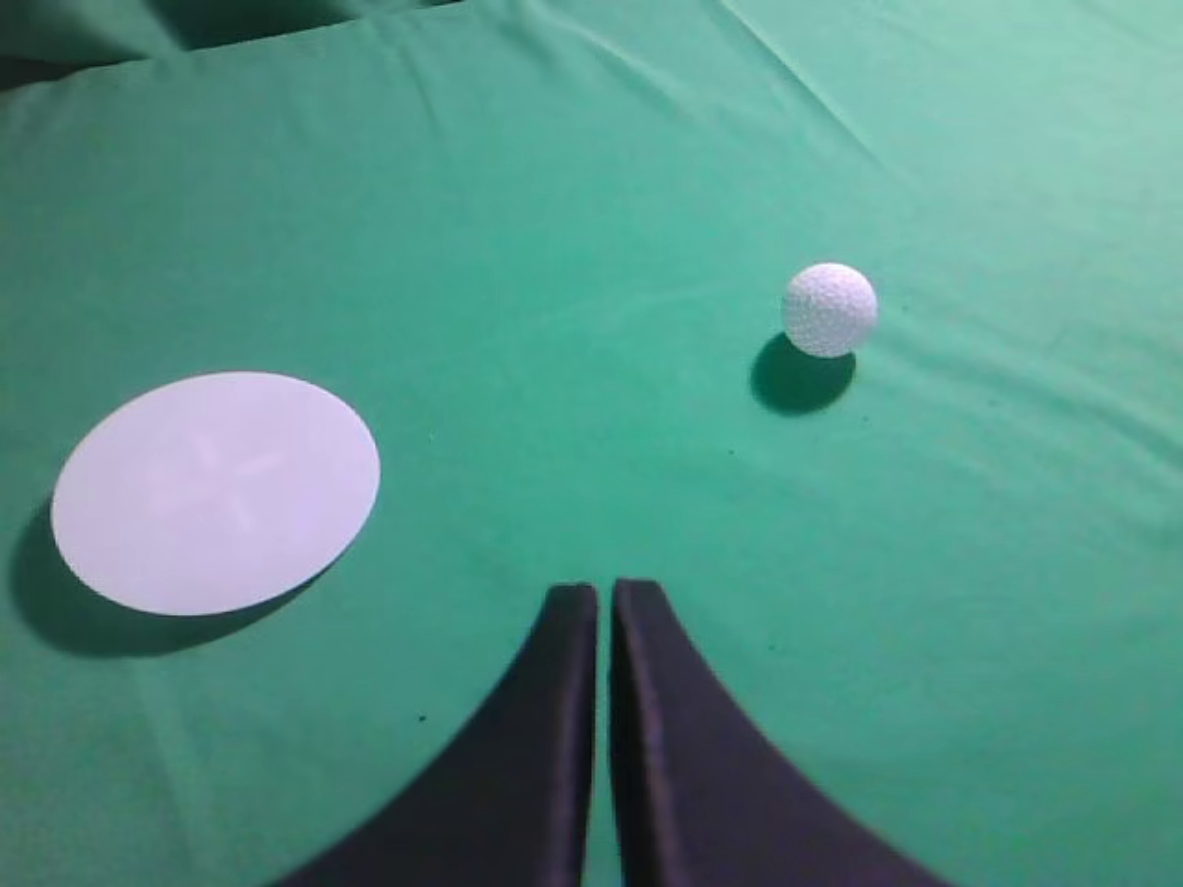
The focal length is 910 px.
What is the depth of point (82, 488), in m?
0.350
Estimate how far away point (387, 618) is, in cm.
32.2
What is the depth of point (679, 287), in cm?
44.0
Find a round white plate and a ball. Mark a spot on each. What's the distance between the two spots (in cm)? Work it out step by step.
Round white plate: at (224, 485), depth ~ 35.7 cm
Ball: at (832, 305), depth ~ 37.5 cm
Offset in the image plane ~ 25.3 cm
Depth offset = 37.5 - 35.7 = 1.8 cm
Distance = sqrt(offset in the image plane**2 + depth offset**2) = sqrt(25.3**2 + 1.8**2) = 25.4 cm
